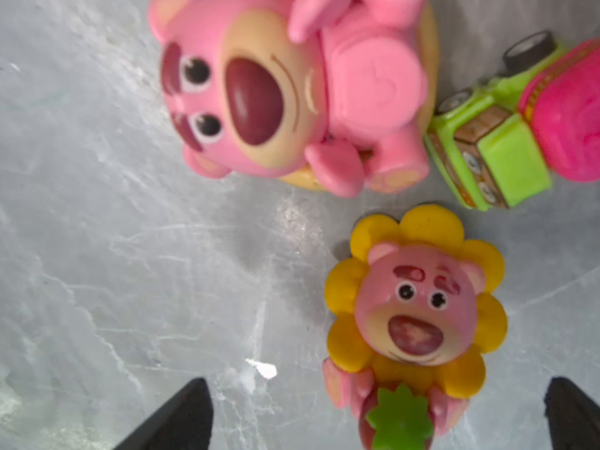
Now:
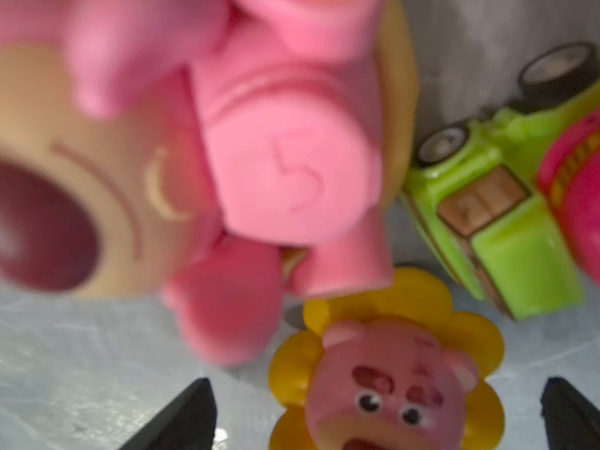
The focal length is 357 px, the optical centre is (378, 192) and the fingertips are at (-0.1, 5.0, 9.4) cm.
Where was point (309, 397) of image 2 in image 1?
[357, 303]
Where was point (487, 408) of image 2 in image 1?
[493, 311]
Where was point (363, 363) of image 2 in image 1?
[400, 264]
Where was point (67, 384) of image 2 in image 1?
[157, 313]
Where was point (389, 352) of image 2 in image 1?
[419, 257]
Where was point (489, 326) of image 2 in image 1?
[493, 251]
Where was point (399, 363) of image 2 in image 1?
[427, 263]
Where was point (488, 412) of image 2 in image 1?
[494, 314]
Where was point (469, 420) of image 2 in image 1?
[480, 322]
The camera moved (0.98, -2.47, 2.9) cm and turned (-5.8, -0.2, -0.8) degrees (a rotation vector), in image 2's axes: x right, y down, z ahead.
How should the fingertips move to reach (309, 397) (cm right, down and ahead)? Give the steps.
Match in image 1: (357, 303)
Lens distortion: small
Without the rotation = (357, 303) rotated by (5.8, 0.2, 0.8) degrees = (358, 264)
Shift in y = 264 − 397 = -133 px
Pixels from centre = 264 − 192 = 72 px
Depth = (focal length × move down − pixels from centre × move ahead) / shift = (357 × (-2.47) − 72 × 2.9) / (-133) = (-881.79 − 208.8) / (-133) = -1090.59 / (-133) = 8.2 cm
Right of the camera ≈ -1.6 cm
Down from the camera ≈ 4.4 cm
Offset = (right, down, depth) − fingertips = (-1.6, 4.4, 8.2) − (-0.1, 5.0, 9.4) = (-1.5, -0.6, -1.2) cm
Between the fingers? maybe
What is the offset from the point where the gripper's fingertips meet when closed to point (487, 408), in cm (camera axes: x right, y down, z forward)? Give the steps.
Match in image 1: (493, 311)
Lens distortion: small
Without the rotation = (493, 311) rotated by (5.8, 0.2, 0.8) degrees = (490, 274)
Shift in y = 274 − 408 = -134 px
Pixels from centre = 274 − 192 = 82 px
Depth = (focal length × move down − pixels from centre × move ahead) / shift = (357 × (-2.47) − 82 × 2.9) / (-134) = (-881.79 − 237.8) / (-134) = -1119.59 / (-134) = 8.4 cm
Right of the camera ≈ 2.6 cm
Down from the camera ≈ 4.7 cm
Offset = (right, down, depth) − fingertips = (2.6, 4.7, 8.4) − (-0.1, 5.0, 9.4) = (2.7, -0.3, -1.0) cm
Between the fingers? maybe
